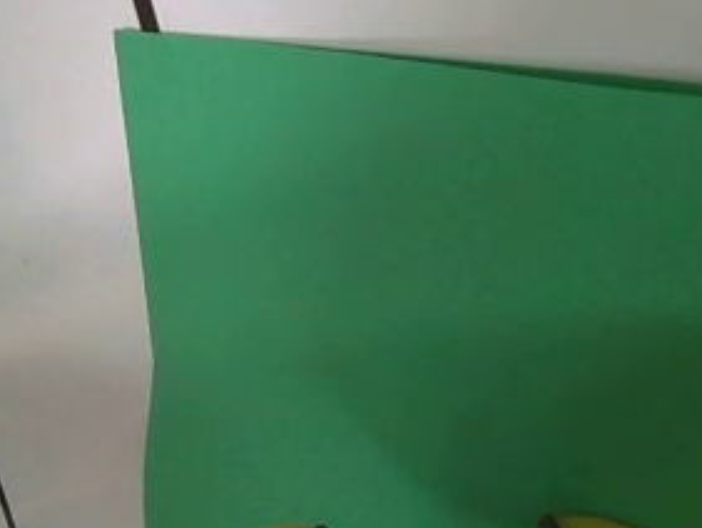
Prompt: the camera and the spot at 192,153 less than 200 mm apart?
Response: Yes.

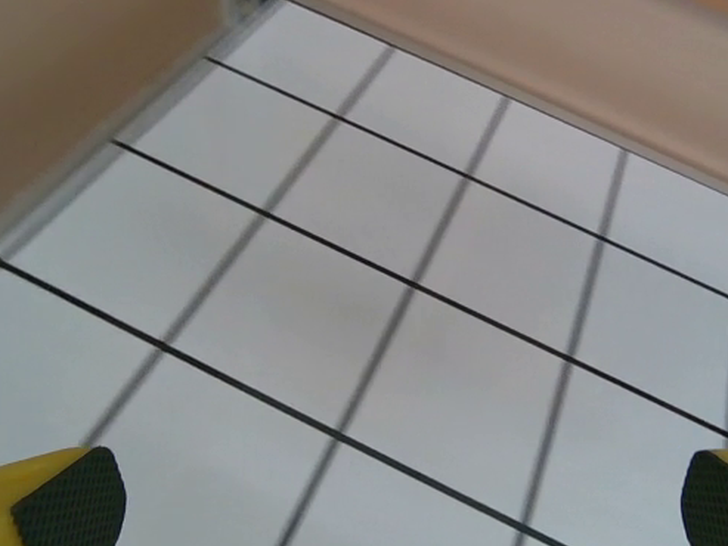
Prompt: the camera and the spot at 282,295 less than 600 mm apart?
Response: Yes.

